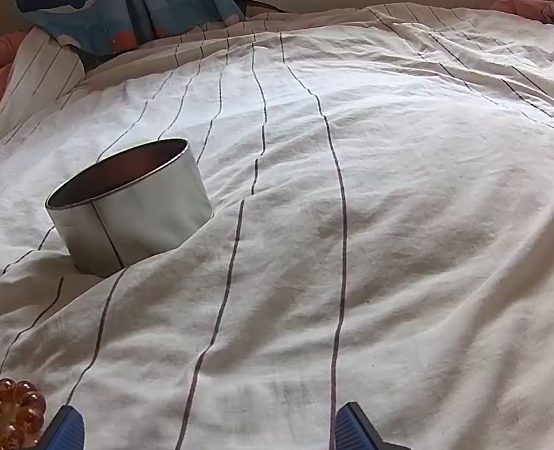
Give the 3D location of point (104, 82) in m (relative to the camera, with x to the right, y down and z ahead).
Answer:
(-0.350, -0.323, 0.759)

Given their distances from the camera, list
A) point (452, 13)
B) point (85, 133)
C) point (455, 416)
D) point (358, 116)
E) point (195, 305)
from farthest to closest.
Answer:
point (452, 13)
point (85, 133)
point (358, 116)
point (195, 305)
point (455, 416)

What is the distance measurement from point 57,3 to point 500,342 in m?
1.10

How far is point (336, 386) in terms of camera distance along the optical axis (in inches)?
5.18

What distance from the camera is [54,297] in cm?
19.2

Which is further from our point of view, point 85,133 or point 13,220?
point 85,133

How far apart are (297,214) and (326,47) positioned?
573 millimetres

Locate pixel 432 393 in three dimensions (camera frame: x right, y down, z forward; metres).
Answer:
(0.055, 0.053, 0.118)

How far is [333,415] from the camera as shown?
121 mm

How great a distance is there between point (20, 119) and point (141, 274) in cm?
65.9

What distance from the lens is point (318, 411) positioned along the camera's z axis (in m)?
0.12

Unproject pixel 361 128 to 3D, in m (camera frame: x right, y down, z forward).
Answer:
(0.068, -0.078, 0.305)

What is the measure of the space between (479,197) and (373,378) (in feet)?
0.42

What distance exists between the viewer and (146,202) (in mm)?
201

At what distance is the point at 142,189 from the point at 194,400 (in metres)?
0.11

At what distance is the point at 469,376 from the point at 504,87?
1.615 feet

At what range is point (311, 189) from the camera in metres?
0.22

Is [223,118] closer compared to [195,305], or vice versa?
[195,305]

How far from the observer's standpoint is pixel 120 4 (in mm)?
806

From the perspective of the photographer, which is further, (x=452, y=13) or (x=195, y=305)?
(x=452, y=13)

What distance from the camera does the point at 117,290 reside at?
0.17m

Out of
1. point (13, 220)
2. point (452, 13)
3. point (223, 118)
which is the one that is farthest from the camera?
point (452, 13)

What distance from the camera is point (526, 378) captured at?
11.3 centimetres
